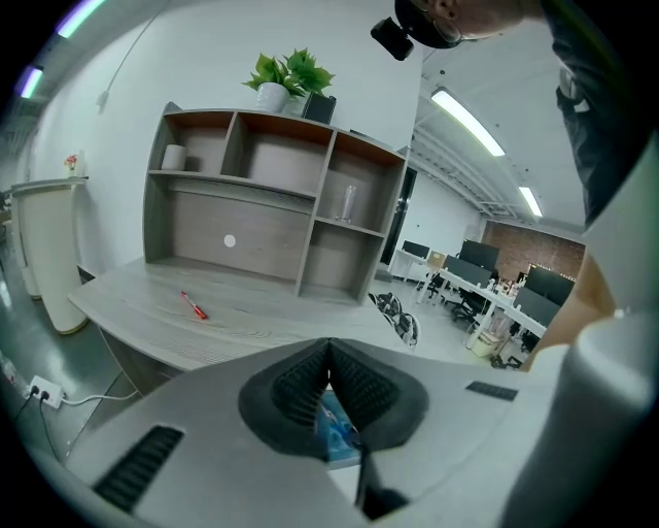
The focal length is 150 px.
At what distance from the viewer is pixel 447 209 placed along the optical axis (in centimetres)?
339.8

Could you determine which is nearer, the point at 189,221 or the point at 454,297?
the point at 189,221

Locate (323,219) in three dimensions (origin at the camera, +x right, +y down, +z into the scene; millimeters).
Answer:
(-12, -131, 456)

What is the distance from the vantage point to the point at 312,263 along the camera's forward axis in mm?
630

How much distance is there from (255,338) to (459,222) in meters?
5.221

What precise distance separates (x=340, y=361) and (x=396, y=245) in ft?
12.694

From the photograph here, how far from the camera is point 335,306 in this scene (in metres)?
0.522

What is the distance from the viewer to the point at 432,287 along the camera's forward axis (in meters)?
3.068

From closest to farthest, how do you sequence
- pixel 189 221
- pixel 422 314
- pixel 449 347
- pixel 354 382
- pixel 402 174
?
pixel 354 382
pixel 402 174
pixel 189 221
pixel 449 347
pixel 422 314

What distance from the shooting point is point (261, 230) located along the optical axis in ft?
1.836

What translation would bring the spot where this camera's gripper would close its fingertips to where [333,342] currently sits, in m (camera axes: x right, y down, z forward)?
(-0.004, 0.002, -0.010)

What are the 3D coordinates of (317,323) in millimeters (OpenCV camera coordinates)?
(-28, 168, 414)

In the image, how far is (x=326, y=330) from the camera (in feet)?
1.296

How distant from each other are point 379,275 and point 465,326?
6.466 ft

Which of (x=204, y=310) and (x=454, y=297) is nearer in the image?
(x=204, y=310)

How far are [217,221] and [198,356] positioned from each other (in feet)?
1.615

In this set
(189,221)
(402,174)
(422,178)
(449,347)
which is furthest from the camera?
(422,178)

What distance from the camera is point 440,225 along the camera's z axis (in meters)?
3.496

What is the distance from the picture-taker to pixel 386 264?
3699 millimetres

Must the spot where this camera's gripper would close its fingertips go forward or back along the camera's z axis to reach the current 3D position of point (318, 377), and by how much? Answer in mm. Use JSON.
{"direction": "back", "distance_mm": 19}

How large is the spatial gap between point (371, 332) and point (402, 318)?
964 mm

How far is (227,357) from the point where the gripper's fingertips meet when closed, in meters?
0.263

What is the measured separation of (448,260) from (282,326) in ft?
8.828

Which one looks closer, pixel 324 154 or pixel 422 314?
pixel 324 154

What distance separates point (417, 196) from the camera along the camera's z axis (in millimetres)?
3228

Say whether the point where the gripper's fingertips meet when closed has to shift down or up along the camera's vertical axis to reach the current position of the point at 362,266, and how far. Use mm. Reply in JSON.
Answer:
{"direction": "up", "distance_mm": 38}

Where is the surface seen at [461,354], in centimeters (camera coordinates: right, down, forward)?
(161.3, 110.2, 136.1)
